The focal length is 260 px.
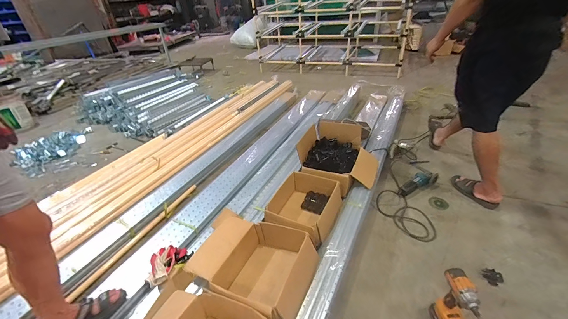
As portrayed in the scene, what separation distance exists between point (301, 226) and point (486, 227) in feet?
3.119

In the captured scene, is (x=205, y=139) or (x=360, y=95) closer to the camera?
(x=205, y=139)

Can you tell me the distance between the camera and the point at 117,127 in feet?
8.106

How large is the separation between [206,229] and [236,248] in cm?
34.2

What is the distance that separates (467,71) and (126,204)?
1.848 meters

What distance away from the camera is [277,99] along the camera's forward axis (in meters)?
2.658

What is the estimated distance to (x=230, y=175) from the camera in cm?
166.8

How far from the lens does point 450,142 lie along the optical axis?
1896mm

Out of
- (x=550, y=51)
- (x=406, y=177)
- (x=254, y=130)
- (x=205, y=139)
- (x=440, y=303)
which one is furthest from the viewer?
(x=254, y=130)

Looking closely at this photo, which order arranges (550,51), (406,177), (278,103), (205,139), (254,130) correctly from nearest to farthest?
1. (550,51)
2. (406,177)
3. (205,139)
4. (254,130)
5. (278,103)

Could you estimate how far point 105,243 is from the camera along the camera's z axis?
1.293 meters

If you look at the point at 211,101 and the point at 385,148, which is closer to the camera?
the point at 385,148

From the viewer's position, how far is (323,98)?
2.600 meters

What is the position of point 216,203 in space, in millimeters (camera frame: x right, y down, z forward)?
(-374, 244, 1475)

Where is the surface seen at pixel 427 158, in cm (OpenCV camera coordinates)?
(98.8, -0.4, 182.3)

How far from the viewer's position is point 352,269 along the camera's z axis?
115.4cm

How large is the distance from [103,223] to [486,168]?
2020 mm

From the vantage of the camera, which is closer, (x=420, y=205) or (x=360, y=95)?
(x=420, y=205)

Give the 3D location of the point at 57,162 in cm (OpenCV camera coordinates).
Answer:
(-178.4, 2.3, 208.4)

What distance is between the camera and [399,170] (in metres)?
1.751

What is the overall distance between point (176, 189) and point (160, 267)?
575 millimetres

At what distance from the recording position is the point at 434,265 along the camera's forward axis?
3.875 feet

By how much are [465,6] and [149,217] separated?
1850mm
